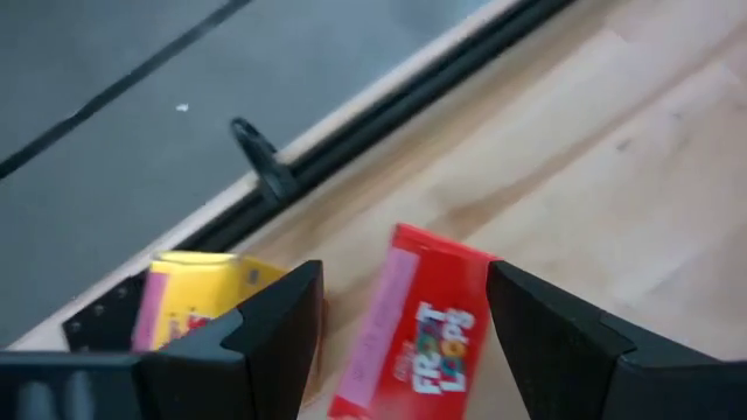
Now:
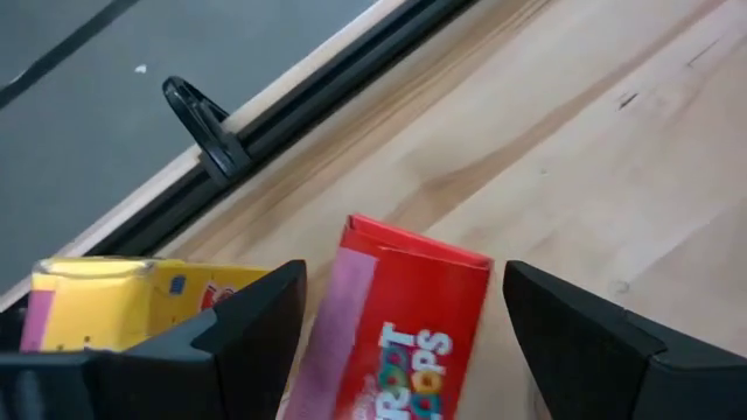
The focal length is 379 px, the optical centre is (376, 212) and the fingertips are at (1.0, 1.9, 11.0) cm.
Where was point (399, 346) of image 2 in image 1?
[433, 320]
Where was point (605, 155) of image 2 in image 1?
[607, 191]
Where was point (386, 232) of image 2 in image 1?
[425, 237]
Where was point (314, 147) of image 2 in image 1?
[351, 179]
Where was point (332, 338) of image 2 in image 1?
[382, 313]
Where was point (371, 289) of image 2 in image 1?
[413, 278]
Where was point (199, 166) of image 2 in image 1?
[255, 190]
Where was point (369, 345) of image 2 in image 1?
[409, 319]
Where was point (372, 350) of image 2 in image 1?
[412, 322]
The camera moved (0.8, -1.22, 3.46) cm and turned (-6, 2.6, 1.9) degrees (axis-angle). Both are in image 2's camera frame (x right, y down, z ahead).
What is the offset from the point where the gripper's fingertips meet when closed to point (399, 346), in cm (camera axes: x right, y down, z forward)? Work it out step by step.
Same point in image 1: (433, 320)
Lens distortion: small
With the camera's turn undone = (433, 320) rotated by (6, -2.6, -1.9) degrees = (417, 276)
Shift in y = 276 - 346 = -70 px
Pixels from centre = 276 - 212 = 64 px
Depth = (focal length * move down - pixels from centre * move ahead) / shift = (379 * (-1.22) - 64 * 3.46) / (-70) = (-462.38 - 221.44) / (-70) = -683.82 / (-70) = 9.8 cm
Right of the camera = (x - centre x) * depth / focal length = (399 - 376) * 9.8 / 379 = 0.6 cm
Down from the camera = (y - centre y) * depth / focal length = (346 - 212) * 9.8 / 379 = 3.5 cm
Offset = (right, down, depth) - fingertips = (0.6, 3.5, 9.8) - (1.0, 1.9, 11.0) = (-0.4, 1.6, -1.2) cm
Between the fingers? maybe
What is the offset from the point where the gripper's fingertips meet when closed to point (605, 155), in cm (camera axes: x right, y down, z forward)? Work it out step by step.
Same point in image 1: (607, 191)
Lens distortion: small
With the camera's turn undone = (607, 191) rotated by (6, -2.6, -1.9) degrees = (585, 145)
Shift in x = 585 - 605 = -20 px
Pixels from centre = 585 - 376 = 209 px
Depth = (focal length * move right - pixels from centre * move ahead) / shift = (379 * 0.8 - 209 * 3.46) / (-20) = (303.2 - 723.14) / (-20) = -419.94 / (-20) = 21.0 cm
Right of the camera = (x - centre x) * depth / focal length = (605 - 376) * 21.0 / 379 = 12.7 cm
Down from the camera = (y - centre y) * depth / focal length = (155 - 212) * 21.0 / 379 = -3.2 cm
Offset = (right, down, depth) - fingertips = (12.7, -3.2, 21.0) - (1.0, 1.9, 11.0) = (11.7, -5.1, 10.0) cm
Between the fingers? no
